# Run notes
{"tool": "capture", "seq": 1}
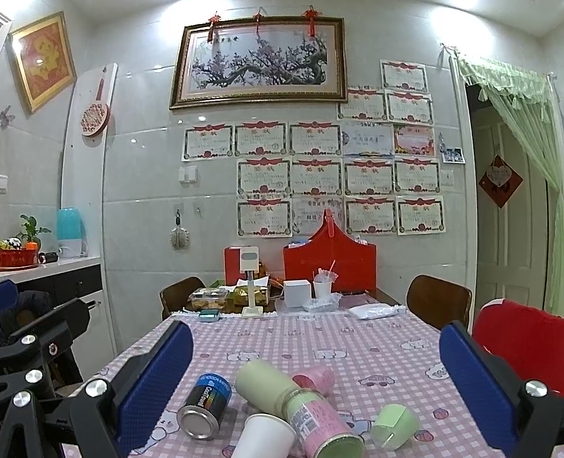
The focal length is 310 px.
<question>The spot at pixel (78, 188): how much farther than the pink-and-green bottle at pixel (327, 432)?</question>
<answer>4.2 feet</answer>
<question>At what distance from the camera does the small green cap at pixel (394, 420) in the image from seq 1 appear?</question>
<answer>1.1 feet</answer>
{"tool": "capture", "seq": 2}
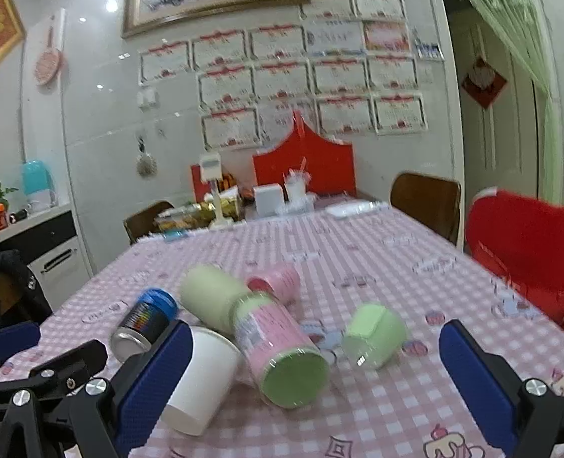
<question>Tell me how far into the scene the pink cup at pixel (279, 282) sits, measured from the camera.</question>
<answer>1.4 feet</answer>
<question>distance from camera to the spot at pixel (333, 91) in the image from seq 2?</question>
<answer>4.4 feet</answer>
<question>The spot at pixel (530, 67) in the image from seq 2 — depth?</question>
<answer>4.1 feet</answer>
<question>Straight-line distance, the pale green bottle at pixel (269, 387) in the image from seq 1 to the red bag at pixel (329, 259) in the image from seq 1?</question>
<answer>3.1 feet</answer>
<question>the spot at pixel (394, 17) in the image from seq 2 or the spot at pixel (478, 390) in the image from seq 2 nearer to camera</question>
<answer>the spot at pixel (478, 390) in the image from seq 2</answer>
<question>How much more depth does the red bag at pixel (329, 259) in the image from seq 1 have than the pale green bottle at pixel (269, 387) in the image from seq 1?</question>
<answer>2.9 feet</answer>
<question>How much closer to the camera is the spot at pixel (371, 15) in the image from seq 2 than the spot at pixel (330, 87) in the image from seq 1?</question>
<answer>0.9 feet</answer>
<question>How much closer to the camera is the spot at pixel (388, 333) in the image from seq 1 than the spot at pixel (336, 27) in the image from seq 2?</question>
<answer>1.5 feet</answer>
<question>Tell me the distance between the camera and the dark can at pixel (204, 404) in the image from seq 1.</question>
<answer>1.3 feet</answer>
